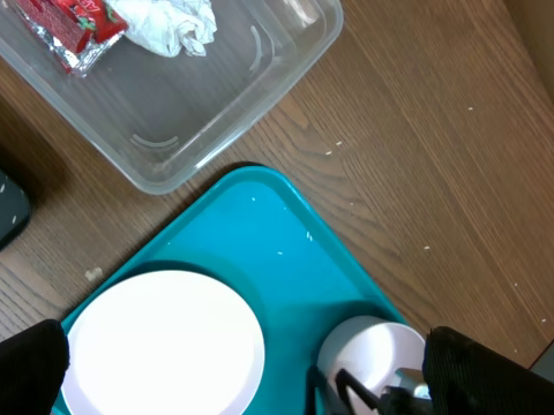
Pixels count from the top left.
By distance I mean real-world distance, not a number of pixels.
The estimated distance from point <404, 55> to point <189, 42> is 0.22 metres.
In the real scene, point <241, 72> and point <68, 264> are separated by 0.23 metres, point to point.
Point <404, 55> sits 0.39 metres from the camera.
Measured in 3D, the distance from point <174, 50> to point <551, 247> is 0.50 metres.
